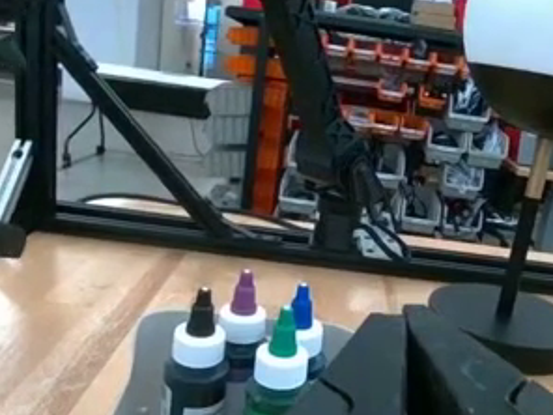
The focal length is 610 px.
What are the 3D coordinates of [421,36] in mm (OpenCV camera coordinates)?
(539, -632, 2216)

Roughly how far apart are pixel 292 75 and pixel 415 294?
10.90 inches

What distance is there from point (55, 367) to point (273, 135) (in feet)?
7.46

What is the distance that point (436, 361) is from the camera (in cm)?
7.8

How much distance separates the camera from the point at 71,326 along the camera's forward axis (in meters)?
0.53

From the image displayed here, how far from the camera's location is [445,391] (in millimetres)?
71

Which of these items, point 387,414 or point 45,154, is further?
point 45,154

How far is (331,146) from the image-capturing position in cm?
68.2

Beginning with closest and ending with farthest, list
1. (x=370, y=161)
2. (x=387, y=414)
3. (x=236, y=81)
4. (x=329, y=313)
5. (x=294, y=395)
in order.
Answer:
1. (x=387, y=414)
2. (x=294, y=395)
3. (x=329, y=313)
4. (x=370, y=161)
5. (x=236, y=81)

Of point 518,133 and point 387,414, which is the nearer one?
point 387,414

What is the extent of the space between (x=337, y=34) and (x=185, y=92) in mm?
1495

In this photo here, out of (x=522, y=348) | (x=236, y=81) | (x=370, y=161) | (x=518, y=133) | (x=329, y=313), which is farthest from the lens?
(x=236, y=81)

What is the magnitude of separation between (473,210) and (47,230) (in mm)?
1789

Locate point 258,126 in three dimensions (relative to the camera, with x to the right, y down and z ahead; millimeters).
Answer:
(-69, -356, 2709)

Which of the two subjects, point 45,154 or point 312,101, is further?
point 45,154

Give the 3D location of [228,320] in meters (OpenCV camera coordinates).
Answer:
(-0.026, 0.064, 0.348)

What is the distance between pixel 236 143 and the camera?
9.336 feet

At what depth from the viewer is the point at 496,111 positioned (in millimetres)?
537

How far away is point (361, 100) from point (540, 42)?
6.340ft

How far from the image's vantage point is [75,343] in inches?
19.93

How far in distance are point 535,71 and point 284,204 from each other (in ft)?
7.00

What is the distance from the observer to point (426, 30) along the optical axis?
2.20 m

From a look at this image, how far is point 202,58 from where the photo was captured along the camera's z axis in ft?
15.62
